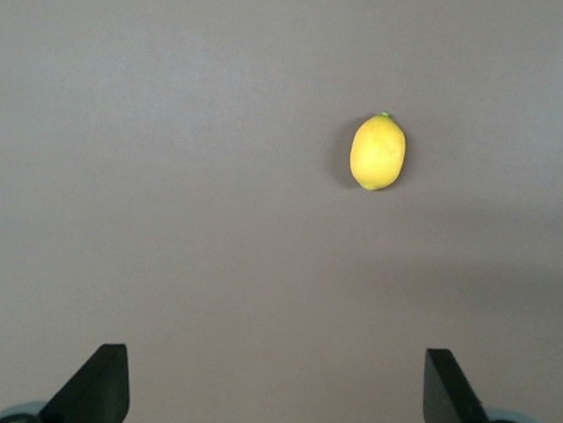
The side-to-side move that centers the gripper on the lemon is 88 mm right.
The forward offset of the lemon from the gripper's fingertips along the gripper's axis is 413 mm.
